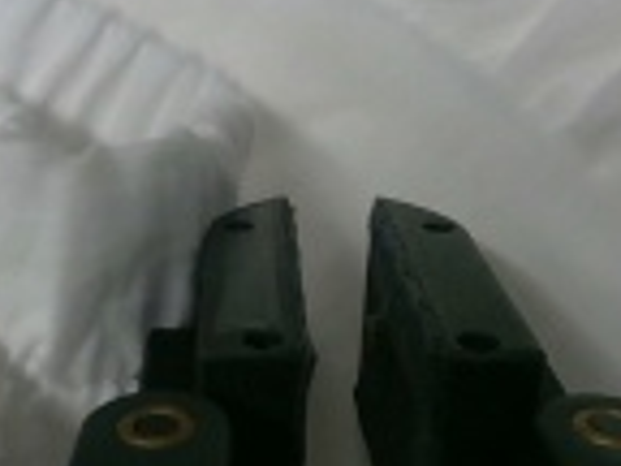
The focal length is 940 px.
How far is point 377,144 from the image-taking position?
159 millimetres

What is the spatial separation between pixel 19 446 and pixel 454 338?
61 millimetres

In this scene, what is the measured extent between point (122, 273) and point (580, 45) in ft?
0.284

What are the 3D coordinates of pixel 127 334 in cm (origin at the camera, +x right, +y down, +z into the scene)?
(-2.3, 1.3, 11.5)

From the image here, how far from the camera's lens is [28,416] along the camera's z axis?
11.6 centimetres

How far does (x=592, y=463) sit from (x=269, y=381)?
0.026m

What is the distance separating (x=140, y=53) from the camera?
16.8 cm

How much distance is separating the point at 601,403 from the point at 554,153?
75mm

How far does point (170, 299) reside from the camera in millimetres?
118

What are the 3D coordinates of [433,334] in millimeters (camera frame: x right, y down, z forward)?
(10, 9, 81)

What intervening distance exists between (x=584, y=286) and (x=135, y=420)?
0.078 meters

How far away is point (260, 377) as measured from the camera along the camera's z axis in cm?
7.9

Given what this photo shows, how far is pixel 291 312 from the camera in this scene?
0.087m

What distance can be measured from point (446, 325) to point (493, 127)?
7.7 centimetres

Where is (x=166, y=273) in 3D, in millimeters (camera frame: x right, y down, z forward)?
(-18, 5, 118)

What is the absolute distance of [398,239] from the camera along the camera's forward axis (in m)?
0.102

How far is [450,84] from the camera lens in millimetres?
163

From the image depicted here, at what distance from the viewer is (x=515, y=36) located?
0.539 ft
